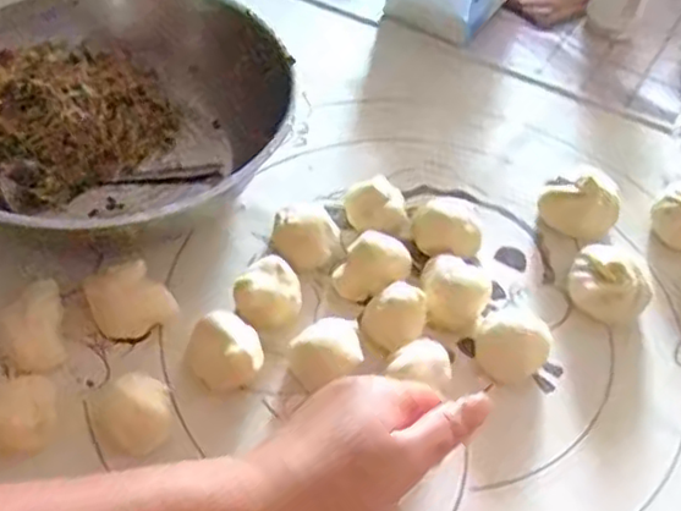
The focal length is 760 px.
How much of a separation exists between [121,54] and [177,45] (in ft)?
0.146

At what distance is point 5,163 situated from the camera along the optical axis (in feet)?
1.791

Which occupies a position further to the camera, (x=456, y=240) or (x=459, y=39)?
(x=459, y=39)

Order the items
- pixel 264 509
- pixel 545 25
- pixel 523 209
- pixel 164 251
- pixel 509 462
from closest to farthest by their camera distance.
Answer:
pixel 264 509 → pixel 509 462 → pixel 164 251 → pixel 523 209 → pixel 545 25

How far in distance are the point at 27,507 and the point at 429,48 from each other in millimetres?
535

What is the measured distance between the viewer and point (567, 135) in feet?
2.059

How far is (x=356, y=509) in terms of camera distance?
330 mm

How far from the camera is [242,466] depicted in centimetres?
32.2

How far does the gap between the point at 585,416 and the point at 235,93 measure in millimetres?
353

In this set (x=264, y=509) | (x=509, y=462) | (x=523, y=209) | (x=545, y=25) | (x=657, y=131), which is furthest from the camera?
(x=545, y=25)

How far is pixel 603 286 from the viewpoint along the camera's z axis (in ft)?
1.653

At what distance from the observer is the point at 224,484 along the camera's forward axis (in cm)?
31.2

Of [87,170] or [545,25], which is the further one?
[545,25]

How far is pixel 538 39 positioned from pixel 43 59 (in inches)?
17.26

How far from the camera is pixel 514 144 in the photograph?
61.7cm

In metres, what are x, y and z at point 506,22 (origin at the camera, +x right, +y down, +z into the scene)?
(0.158, -0.221, 0.736)

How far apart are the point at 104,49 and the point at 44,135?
92 mm

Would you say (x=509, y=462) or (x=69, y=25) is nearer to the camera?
(x=509, y=462)

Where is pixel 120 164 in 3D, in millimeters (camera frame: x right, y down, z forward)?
(-166, -69, 571)

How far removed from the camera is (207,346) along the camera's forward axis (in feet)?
1.502

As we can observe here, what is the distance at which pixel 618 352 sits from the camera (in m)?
0.501

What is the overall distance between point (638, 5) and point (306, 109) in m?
0.335

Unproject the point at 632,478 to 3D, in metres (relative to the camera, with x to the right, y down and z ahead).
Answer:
(0.171, 0.131, 0.448)
